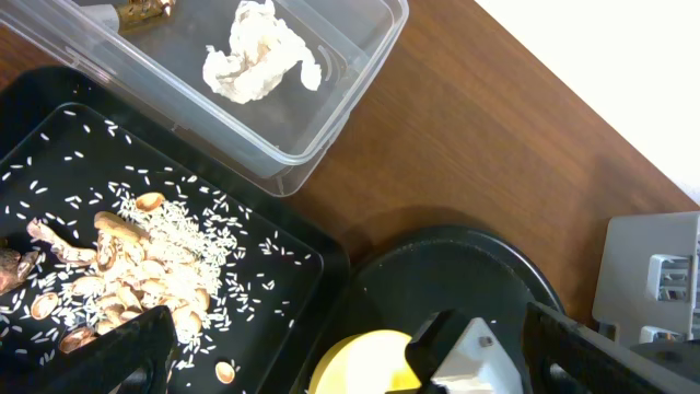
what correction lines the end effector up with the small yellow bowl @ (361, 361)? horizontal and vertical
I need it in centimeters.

Right: 0.9 centimeters, down: 17.6 centimeters.

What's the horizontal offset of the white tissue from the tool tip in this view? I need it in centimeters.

Left: 7.8 centimeters.

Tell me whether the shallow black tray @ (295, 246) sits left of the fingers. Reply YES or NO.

YES.

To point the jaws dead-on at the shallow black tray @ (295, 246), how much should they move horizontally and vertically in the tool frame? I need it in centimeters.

Left: 5.0 centimeters, down: 11.0 centimeters.

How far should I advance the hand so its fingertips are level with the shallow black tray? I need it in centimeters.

Approx. 20.0 centimeters.

